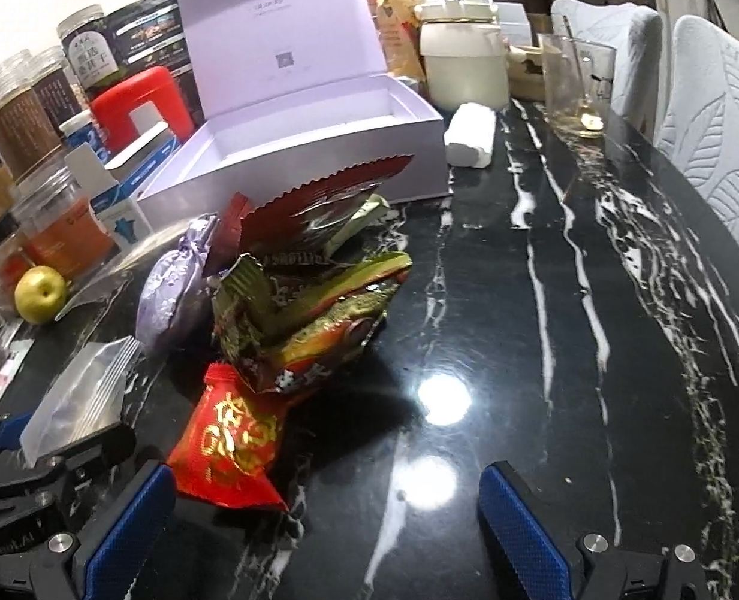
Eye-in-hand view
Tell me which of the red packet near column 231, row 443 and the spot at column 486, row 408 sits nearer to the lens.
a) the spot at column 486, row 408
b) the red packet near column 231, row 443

b) the red packet near column 231, row 443

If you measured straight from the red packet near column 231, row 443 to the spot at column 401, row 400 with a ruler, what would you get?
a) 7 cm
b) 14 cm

a) 7 cm

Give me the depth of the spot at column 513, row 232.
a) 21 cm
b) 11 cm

a) 21 cm

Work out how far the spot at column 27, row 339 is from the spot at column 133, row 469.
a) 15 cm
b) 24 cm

b) 24 cm

